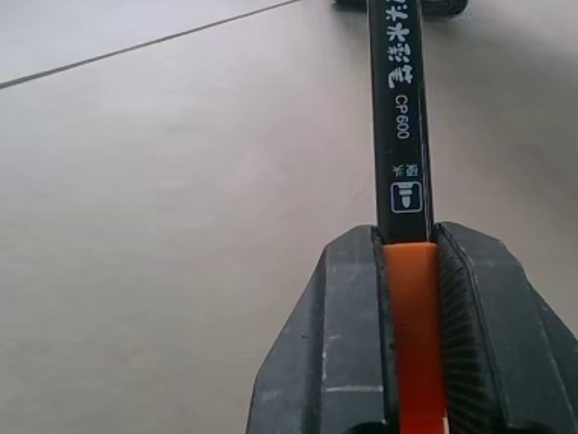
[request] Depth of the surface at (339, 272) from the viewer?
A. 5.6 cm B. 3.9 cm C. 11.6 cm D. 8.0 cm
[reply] D
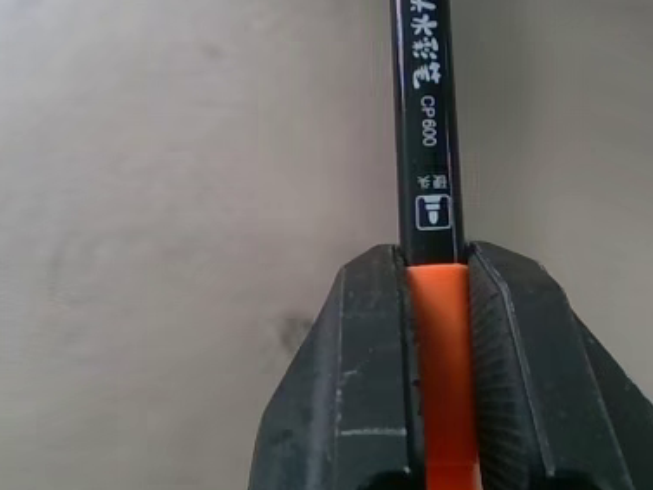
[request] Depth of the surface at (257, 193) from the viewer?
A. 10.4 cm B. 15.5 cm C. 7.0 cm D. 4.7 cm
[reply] A
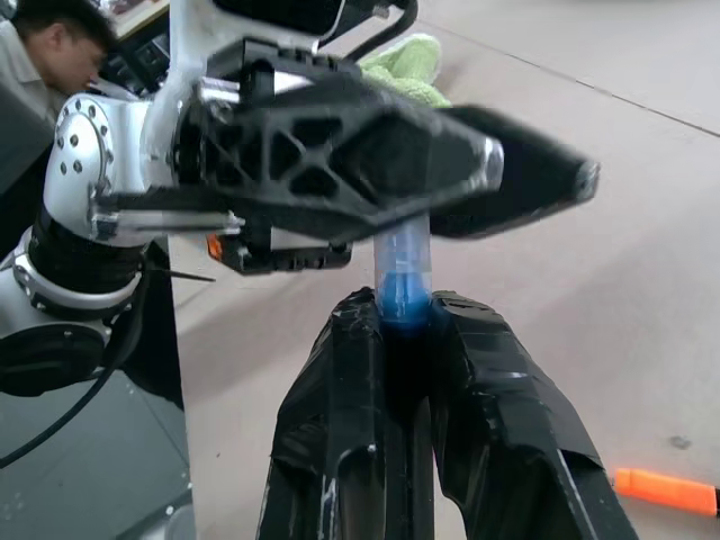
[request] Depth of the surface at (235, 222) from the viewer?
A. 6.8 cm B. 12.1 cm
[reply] B
